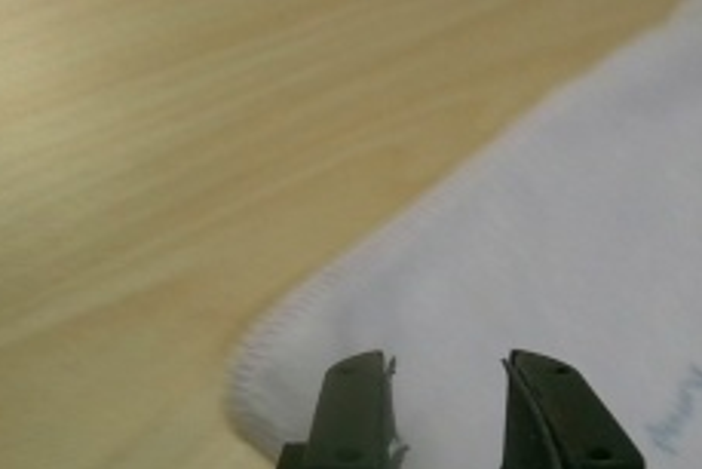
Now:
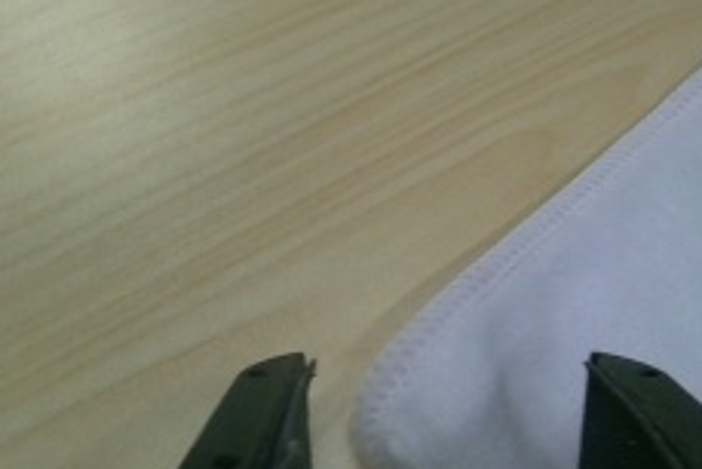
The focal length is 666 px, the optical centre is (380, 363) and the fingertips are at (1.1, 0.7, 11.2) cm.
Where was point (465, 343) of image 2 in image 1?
[321, 325]
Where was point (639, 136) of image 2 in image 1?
[477, 157]
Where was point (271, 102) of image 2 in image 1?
[165, 118]
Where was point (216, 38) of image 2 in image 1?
[116, 63]
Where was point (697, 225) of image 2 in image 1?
[522, 228]
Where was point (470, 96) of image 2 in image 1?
[339, 119]
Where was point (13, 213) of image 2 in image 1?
out of view
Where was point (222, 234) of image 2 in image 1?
[118, 223]
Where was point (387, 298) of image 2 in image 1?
[259, 280]
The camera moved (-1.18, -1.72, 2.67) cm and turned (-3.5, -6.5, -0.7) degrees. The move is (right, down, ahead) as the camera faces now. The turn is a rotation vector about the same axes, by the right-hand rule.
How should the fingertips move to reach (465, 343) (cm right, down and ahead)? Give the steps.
Same point in image 1: (321, 325)
Lens distortion: small
Without the rotation = (321, 325) rotated by (3.5, 6.5, 0.7) degrees = (397, 284)
Shift in x = 397 - 465 = -68 px
Pixels from centre = 397 - 380 = 17 px
Depth = (focal length * move right - pixels from centre * move ahead) / shift = (666 * (-1.18) - 17 * 2.67) / (-68) = (-785.88 - 45.39) / (-68) = -831.27 / (-68) = 12.2 cm
Right of the camera = (x - centre x) * depth / focal length = (465 - 380) * 12.2 / 666 = 1.6 cm
Down from the camera = (y - centre y) * depth / focal length = (343 - 363) * 12.2 / 666 = -0.4 cm
From the fingertips = (right, down, depth) - fingertips = (1.6, -0.4, 12.2) - (1.1, 0.7, 11.2) = (0.5, -1.1, 1.0) cm
Would the fingertips close on that exact spot? maybe
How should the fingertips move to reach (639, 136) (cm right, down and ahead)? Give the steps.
Same point in image 1: (477, 157)
Lens distortion: small
Without the rotation = (477, 157) rotated by (3.5, 6.5, 0.7) degrees = (562, 108)
Shift in x = 562 - 639 = -77 px
Pixels from centre = 562 - 380 = 182 px
Depth = (focal length * move right - pixels from centre * move ahead) / shift = (666 * (-1.18) - 182 * 2.67) / (-77) = (-785.88 - 485.94) / (-77) = -1271.82 / (-77) = 16.5 cm
Right of the camera = (x - centre x) * depth / focal length = (639 - 380) * 16.5 / 666 = 6.4 cm
Down from the camera = (y - centre y) * depth / focal length = (136 - 363) * 16.5 / 666 = -5.6 cm
From the fingertips = (right, down, depth) - fingertips = (6.4, -5.6, 16.5) - (1.1, 0.7, 11.2) = (5.3, -6.3, 5.3) cm
Would the fingertips close on that exact spot? no
